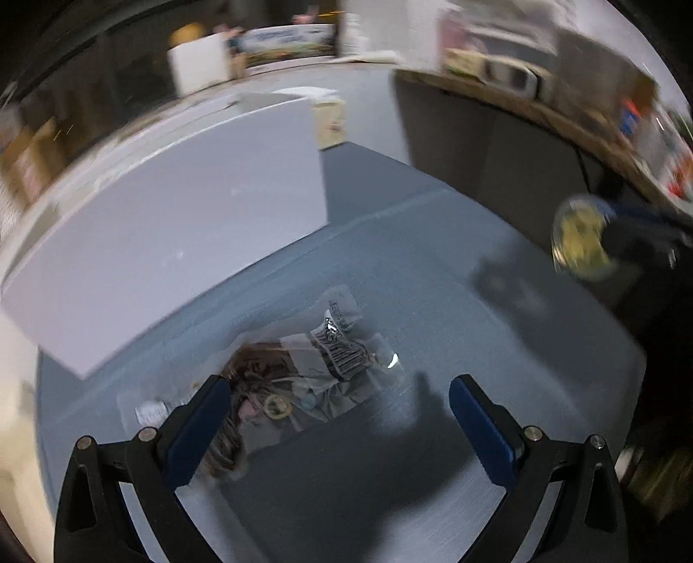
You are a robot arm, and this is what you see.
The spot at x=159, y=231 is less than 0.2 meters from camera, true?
Yes.

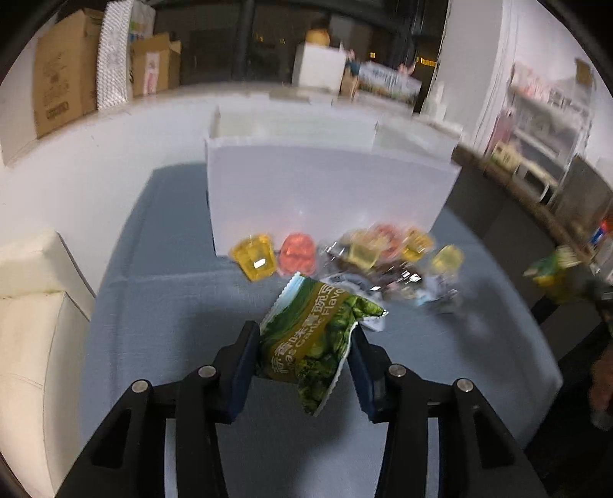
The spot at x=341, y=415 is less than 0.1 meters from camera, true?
No.

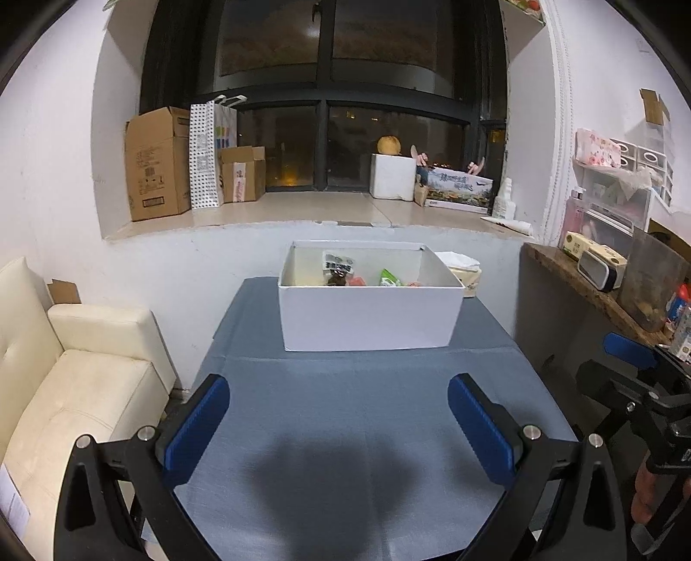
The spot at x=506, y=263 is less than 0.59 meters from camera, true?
No.

